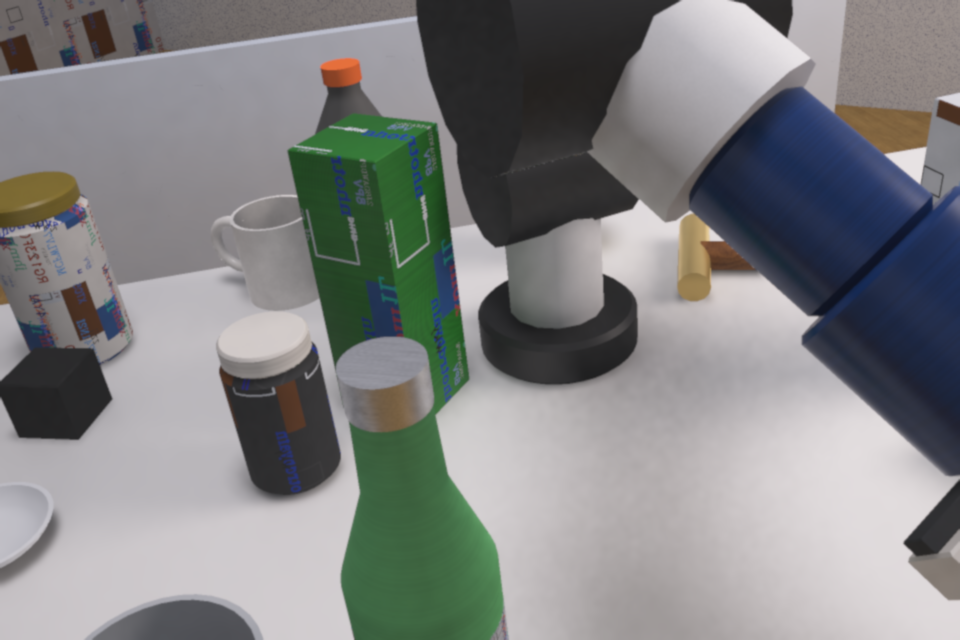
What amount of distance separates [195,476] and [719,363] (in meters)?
0.379

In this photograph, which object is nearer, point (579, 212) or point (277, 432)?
point (277, 432)

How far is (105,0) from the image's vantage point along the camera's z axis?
12.734 feet

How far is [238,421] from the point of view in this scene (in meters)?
0.567

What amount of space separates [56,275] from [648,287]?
471mm

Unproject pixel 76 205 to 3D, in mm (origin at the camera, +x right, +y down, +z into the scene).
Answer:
(-310, -88, 706)

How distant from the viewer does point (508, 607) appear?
19.68 inches

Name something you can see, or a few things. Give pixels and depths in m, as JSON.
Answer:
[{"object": "bottle", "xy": [410, 511], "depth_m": 0.311}, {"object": "mug", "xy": [270, 252], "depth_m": 0.773}]

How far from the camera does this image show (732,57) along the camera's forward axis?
28.3 cm

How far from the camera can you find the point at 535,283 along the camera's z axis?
2.144 feet

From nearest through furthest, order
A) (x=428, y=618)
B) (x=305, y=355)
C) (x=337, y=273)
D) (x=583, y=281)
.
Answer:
(x=428, y=618), (x=305, y=355), (x=337, y=273), (x=583, y=281)

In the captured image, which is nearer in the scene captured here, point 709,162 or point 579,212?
point 709,162

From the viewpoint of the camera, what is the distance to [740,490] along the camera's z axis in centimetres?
55.9

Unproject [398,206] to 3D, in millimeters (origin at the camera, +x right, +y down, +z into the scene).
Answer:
(-50, -69, 562)

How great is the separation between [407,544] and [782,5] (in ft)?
0.722

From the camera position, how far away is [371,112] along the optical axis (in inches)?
28.02

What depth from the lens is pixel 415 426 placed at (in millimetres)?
298

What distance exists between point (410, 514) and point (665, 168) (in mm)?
143
